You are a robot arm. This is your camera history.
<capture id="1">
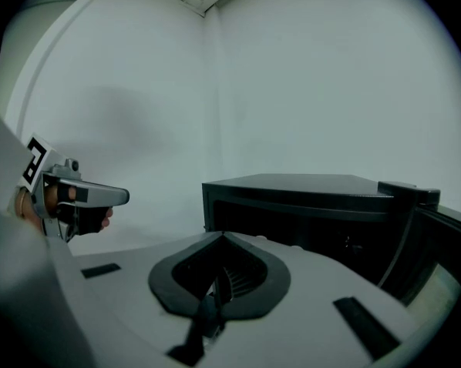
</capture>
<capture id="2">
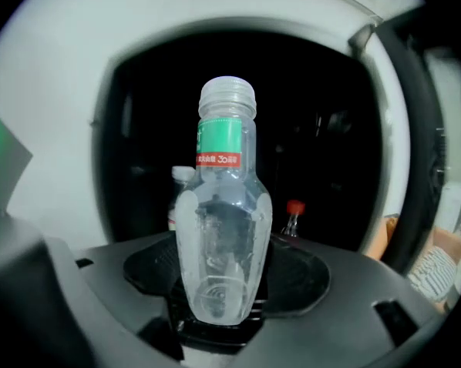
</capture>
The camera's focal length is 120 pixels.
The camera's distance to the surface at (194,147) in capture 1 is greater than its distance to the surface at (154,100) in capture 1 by 21 cm.
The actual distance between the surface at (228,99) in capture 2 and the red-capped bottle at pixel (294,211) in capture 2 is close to 18 cm.
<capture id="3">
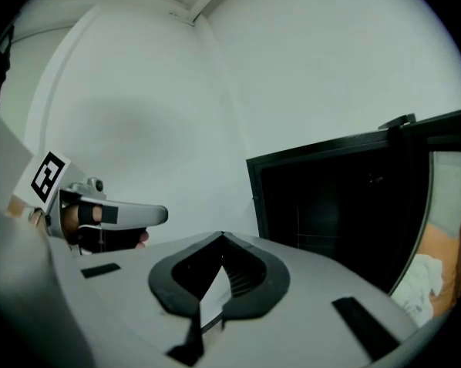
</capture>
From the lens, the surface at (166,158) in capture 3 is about 48 cm away.
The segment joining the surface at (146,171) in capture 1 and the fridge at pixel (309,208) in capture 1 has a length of 57 cm.
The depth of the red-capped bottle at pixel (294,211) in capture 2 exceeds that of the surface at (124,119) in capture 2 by 6 cm.
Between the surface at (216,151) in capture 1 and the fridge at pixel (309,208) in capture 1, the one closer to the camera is the fridge at pixel (309,208) in capture 1.
